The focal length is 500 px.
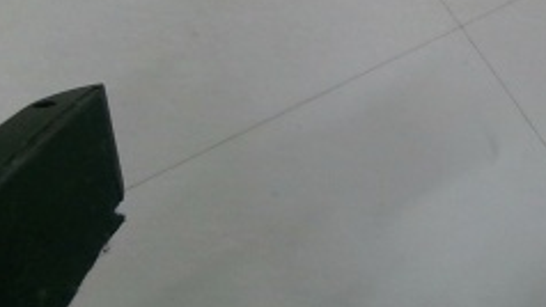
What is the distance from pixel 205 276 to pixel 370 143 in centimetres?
7.0

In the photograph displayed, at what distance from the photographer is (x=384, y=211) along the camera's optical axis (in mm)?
163

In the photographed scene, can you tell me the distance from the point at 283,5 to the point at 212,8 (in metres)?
0.026

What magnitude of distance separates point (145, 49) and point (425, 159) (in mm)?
106

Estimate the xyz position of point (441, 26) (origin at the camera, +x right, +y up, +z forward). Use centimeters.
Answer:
(6.6, 5.0, 18.7)

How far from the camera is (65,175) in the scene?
77mm

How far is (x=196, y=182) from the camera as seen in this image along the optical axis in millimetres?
165

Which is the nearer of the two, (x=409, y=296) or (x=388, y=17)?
(x=409, y=296)

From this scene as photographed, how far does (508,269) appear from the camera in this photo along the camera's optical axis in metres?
0.158

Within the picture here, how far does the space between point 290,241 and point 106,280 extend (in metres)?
0.056

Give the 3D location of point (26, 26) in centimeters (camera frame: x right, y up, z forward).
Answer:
(-8.5, 4.4, 18.2)

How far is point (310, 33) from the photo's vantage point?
0.184 m

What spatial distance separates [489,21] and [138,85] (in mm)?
135

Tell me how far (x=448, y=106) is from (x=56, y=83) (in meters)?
0.137

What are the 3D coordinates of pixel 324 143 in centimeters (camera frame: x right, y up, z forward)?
(1.8, 0.4, 17.1)

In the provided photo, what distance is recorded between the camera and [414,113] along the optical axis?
0.575 ft

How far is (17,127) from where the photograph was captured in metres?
0.077

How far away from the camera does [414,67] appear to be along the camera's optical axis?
181 mm

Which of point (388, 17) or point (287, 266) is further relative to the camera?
point (388, 17)

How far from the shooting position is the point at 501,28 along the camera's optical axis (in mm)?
188
